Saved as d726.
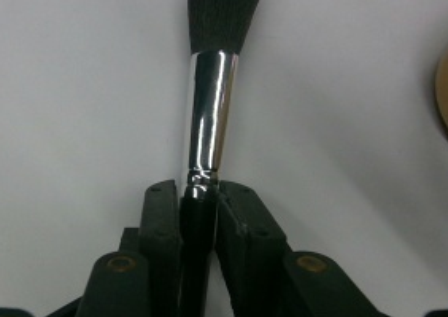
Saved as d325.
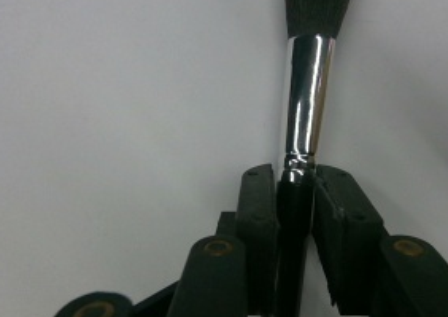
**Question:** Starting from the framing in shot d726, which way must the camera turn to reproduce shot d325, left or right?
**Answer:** left

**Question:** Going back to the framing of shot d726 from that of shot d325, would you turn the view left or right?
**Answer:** right

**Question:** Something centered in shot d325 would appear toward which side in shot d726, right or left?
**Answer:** left

